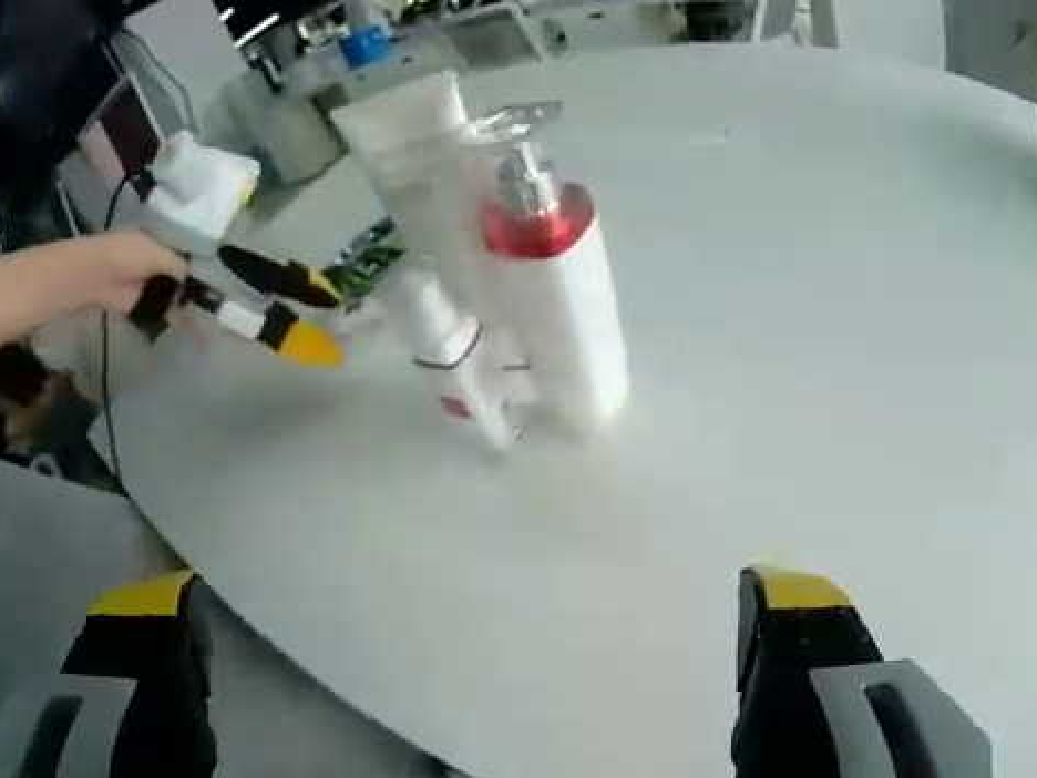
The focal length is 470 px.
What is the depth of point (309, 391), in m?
0.365
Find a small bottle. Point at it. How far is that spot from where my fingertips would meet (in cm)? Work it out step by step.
Where the fingertips would meet: at (508, 566), depth ≈ 12.8 cm
Small bottle: at (455, 351), depth ≈ 19.8 cm
Forward = object depth - fingertip depth = 19.8 - 12.8 = 7.0 cm
Right of the fingertips ≈ -1.7 cm
Down from the fingertips ≈ -6.5 cm
Distance = √(forward² + right² + down²) = √(7.0² + (-1.7)² + (-6.5)²) = 9.7 cm
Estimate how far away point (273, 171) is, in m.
3.552
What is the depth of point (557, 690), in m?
0.164
